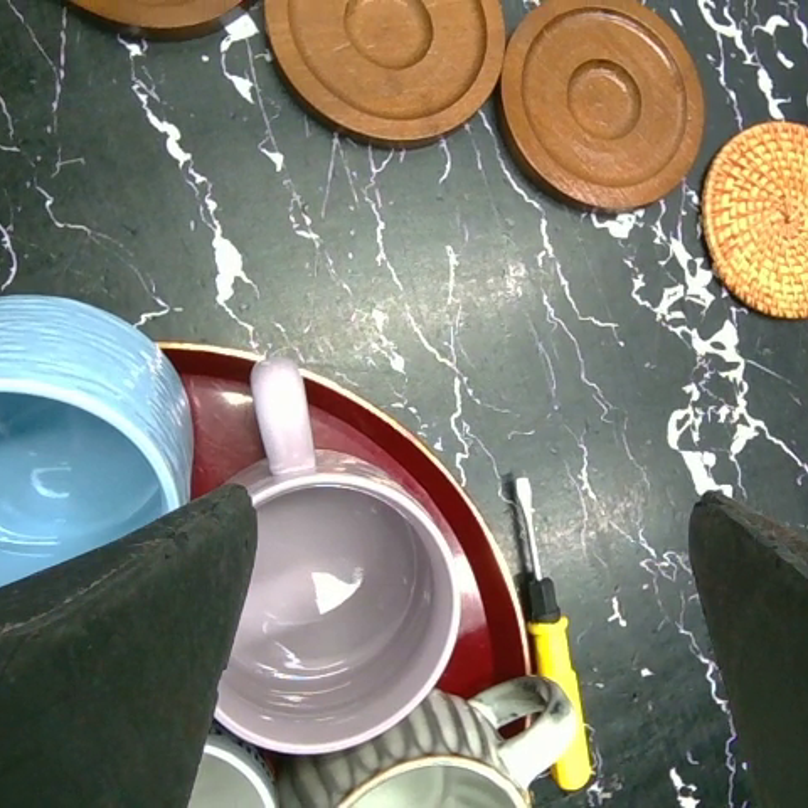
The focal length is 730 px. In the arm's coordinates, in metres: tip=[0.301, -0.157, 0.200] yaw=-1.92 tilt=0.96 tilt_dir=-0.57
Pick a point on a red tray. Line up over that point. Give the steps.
Red tray: at (354, 430)
Spot straight below the gripper: (387, 477)
Offset right in the picture: about -0.001 m
Offset up in the picture: about 0.018 m
Picture right, in the arm's axes = (cos(yaw), sin(yaw)) = (cos(-1.92), sin(-1.92)) = (-0.342, -0.940)
Picture up, in the arm's axes = (-sin(yaw), cos(yaw)) = (0.940, -0.342)
Move = offset right * picture right + offset up * picture up = -0.001 * (-0.342, -0.940) + 0.018 * (0.940, -0.342) = (0.017, -0.005) m
New position = tip + move = (0.301, -0.157) + (0.017, -0.005) = (0.318, -0.162) m
Distance to move = sqrt(0.017^2 + (-0.005)^2) = 0.018 m
Lined up already (within 0.02 m)? 0.018 < 0.02, so yes
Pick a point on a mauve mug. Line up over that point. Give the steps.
Mauve mug: at (344, 643)
Spot straight below the gripper: (387, 477)
Offset right in the picture: about -0.009 m
Offset up in the picture: about -0.064 m
Picture right, in the arm's axes = (cos(yaw), sin(yaw)) = (cos(-1.92), sin(-1.92)) = (-0.342, -0.940)
Picture up, in the arm's axes = (-sin(yaw), cos(yaw)) = (0.940, -0.342)
Move = offset right * picture right + offset up * picture up = -0.009 * (-0.342, -0.940) + (-0.064) * (0.940, -0.342) = (-0.057, 0.030) m
New position = tip + move = (0.301, -0.157) + (-0.057, 0.030) = (0.244, -0.127) m
Distance to move = sqrt((-0.057)^2 + 0.030^2) = 0.064 m
Lined up already (within 0.02 m)? 0.064 >= 0.02, so no
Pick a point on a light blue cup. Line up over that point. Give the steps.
Light blue cup: at (5, 455)
Spot straight below the gripper: (387, 477)
Offset right in the picture: about -0.131 m
Offset up in the picture: about 0.007 m
Picture right, in the arm's axes = (cos(yaw), sin(yaw)) = (cos(-1.92), sin(-1.92)) = (-0.342, -0.940)
Picture up, in the arm's axes = (-sin(yaw), cos(yaw)) = (0.940, -0.342)
Move = offset right * picture right + offset up * picture up = -0.131 * (-0.342, -0.940) + 0.007 * (0.940, -0.342) = (0.051, 0.121) m
New position = tip + move = (0.301, -0.157) + (0.051, 0.121) = (0.352, -0.036) m
Distance to move = sqrt(0.051^2 + 0.121^2) = 0.131 m
Lined up already (within 0.02 m)? 0.131 >= 0.02, so no
